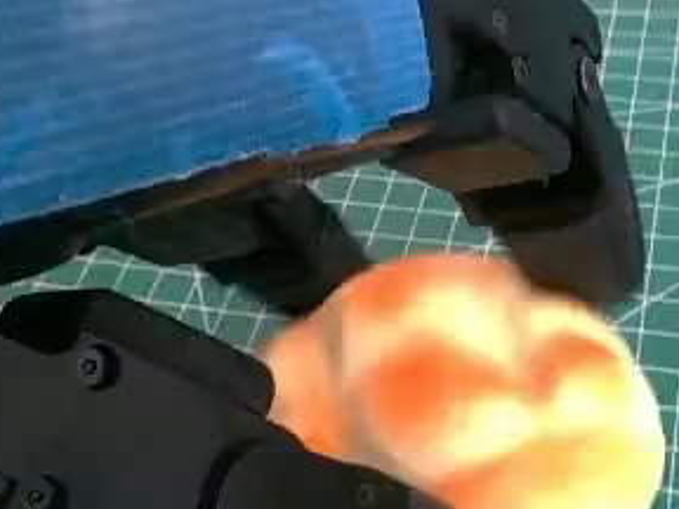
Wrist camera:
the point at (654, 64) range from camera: 26.6 cm.
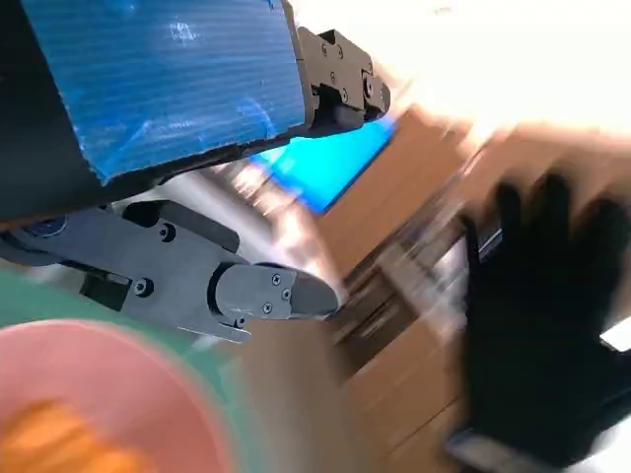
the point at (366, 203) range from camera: 334.8 cm.
